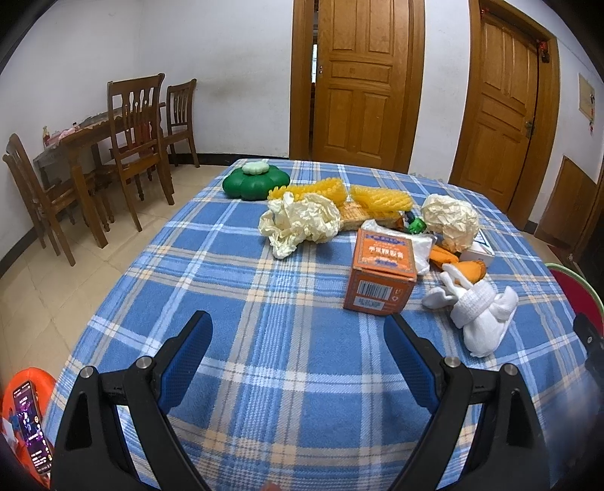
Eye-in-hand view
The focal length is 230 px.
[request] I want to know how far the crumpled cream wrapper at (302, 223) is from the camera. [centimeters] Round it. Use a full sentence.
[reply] Relative to the camera, the crumpled cream wrapper at (302, 223) sits at a depth of 20 centimetres.
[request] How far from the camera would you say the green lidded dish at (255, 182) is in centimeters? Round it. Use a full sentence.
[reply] The z-distance from the camera to the green lidded dish at (255, 182) is 29 centimetres.
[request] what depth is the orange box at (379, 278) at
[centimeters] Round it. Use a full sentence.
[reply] Looking through the camera, the orange box at (379, 278) is about 14 centimetres away.
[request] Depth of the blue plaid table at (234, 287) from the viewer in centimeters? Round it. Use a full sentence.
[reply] The camera sees the blue plaid table at (234, 287) at a depth of 18 centimetres.
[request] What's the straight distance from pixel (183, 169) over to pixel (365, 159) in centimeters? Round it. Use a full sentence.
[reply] The real-world distance between pixel (183, 169) and pixel (365, 159) is approximately 178 centimetres.
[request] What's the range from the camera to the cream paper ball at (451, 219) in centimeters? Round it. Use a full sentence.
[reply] The cream paper ball at (451, 219) sits 19 centimetres from the camera.
